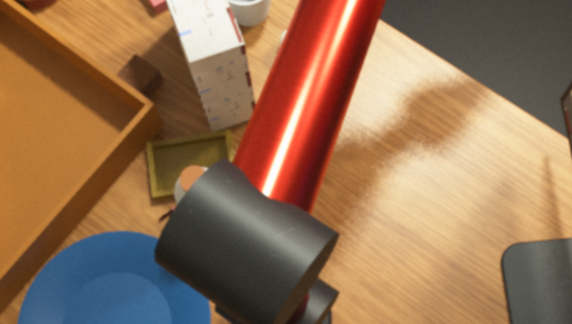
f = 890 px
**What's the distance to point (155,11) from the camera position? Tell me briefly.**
120.1 cm.

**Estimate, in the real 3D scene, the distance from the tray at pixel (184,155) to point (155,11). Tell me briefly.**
Roughly 20.9 cm in a straight line.

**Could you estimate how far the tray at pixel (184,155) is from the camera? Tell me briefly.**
It's 113.8 cm away.

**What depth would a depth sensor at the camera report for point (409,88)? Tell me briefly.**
Roughly 115.9 cm.

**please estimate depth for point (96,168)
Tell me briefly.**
Around 106.1 cm.

